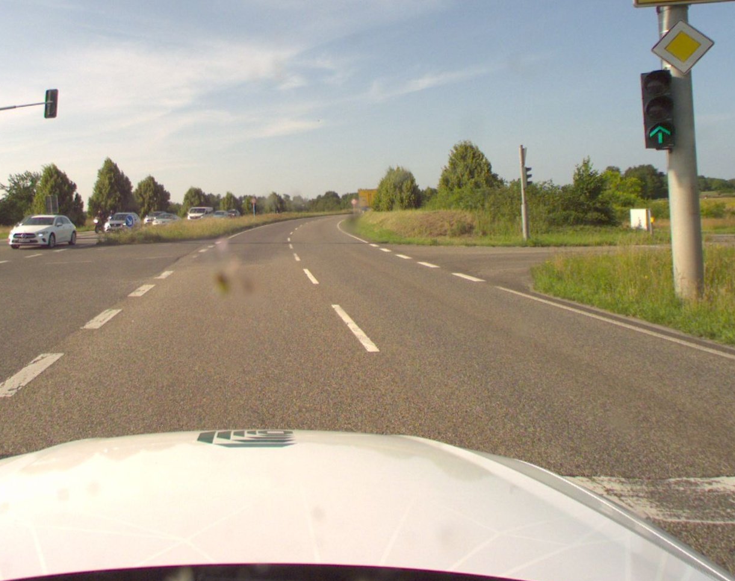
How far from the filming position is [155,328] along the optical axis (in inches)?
291

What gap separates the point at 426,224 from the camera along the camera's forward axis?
32947mm

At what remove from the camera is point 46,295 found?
32.9ft

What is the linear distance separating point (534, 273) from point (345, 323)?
6.93 metres

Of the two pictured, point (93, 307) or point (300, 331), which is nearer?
point (300, 331)

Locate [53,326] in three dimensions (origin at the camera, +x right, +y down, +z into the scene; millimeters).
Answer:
(-4211, 533, 7295)

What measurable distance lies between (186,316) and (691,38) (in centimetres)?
844

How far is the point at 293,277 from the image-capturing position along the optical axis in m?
13.4

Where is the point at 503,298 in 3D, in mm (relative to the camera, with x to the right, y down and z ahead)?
(2200, 83, 10942)

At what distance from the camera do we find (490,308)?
9.84m

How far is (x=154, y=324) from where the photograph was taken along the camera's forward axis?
7686mm

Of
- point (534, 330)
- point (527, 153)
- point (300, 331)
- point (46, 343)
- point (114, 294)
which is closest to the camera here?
point (46, 343)

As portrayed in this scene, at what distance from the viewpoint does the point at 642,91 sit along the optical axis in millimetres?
9462

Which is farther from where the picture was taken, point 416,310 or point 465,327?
point 416,310

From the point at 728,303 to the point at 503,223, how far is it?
851 inches

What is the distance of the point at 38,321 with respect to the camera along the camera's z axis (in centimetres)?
760

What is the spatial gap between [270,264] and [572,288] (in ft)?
27.2

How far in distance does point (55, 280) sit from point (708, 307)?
1194cm

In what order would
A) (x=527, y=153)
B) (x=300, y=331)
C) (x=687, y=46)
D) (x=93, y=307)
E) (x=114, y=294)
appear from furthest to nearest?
(x=527, y=153) → (x=114, y=294) → (x=687, y=46) → (x=93, y=307) → (x=300, y=331)

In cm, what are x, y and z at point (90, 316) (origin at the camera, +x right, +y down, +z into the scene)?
(-408, 43, 810)

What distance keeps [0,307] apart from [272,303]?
4433mm

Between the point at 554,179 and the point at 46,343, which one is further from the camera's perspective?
the point at 554,179

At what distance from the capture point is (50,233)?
75.1 feet
